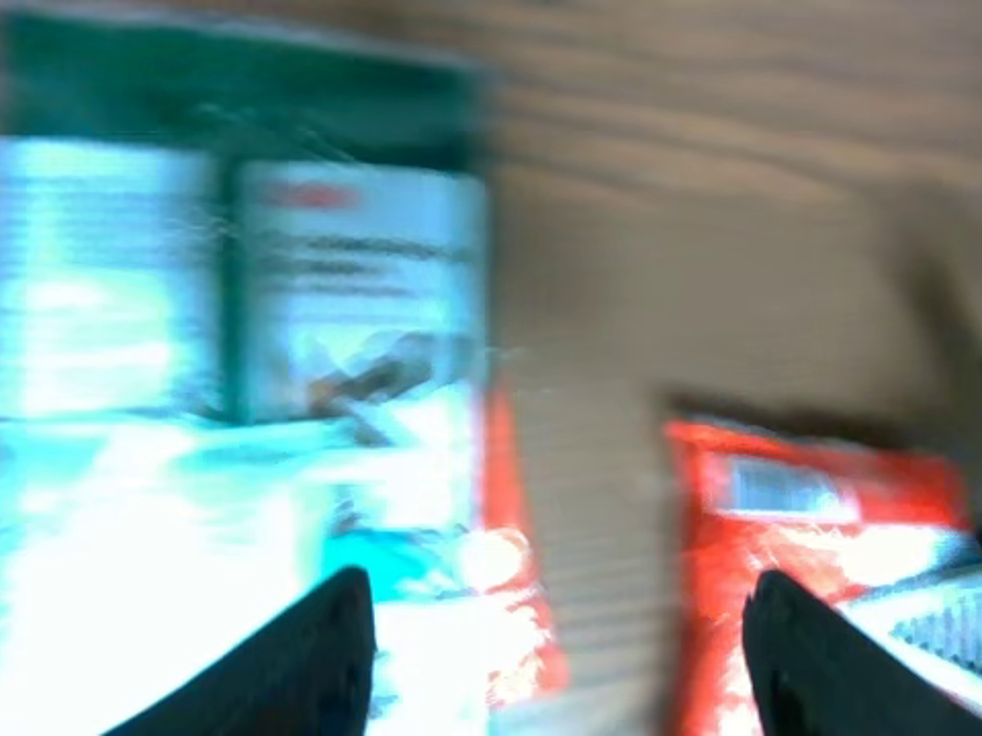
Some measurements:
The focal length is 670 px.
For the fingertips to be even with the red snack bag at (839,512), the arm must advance 12 centimetres.
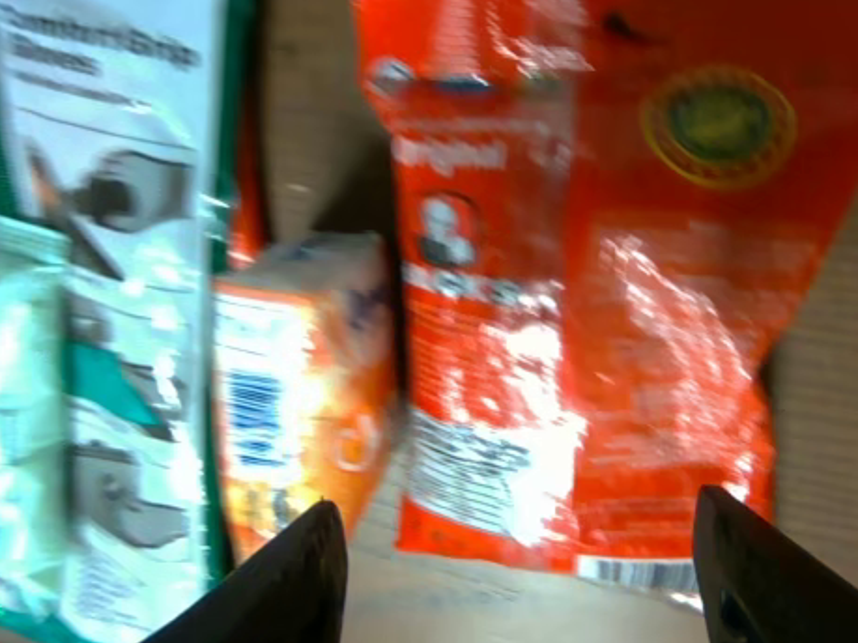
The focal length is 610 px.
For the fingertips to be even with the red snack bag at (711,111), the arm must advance 6 centimetres.
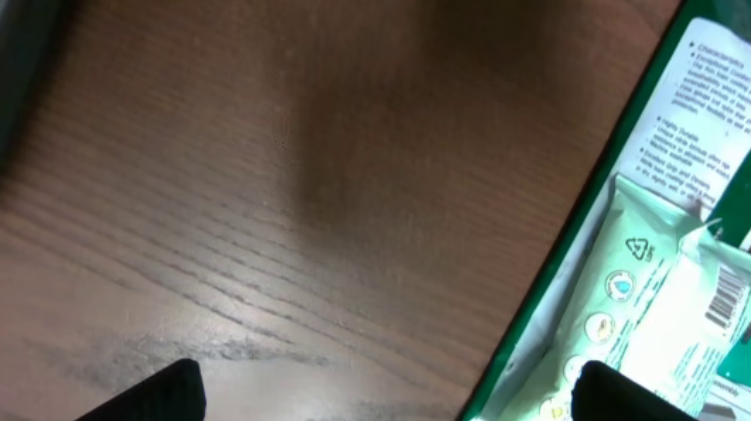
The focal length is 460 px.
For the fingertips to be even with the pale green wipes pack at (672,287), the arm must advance 8 centimetres.
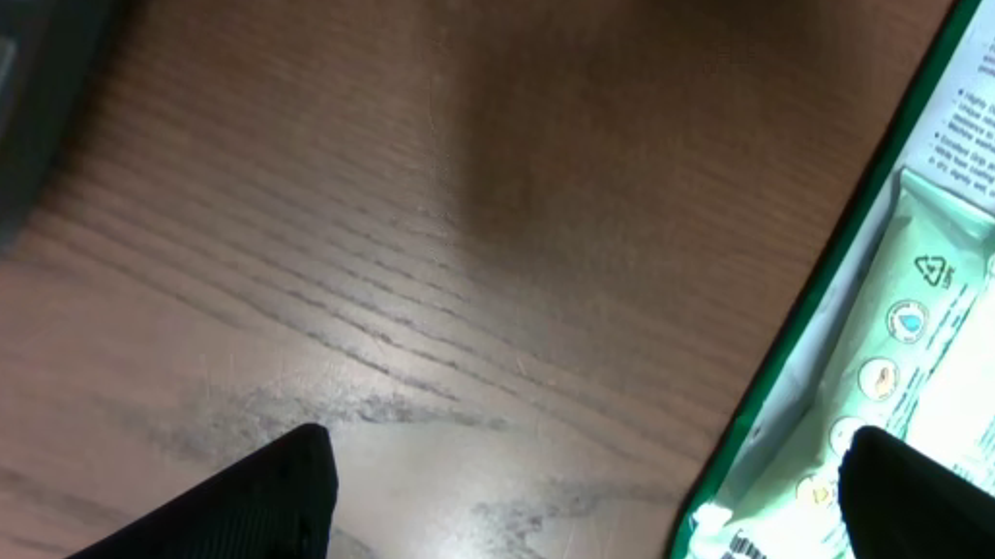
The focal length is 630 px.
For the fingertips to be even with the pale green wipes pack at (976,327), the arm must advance 8 centimetres.
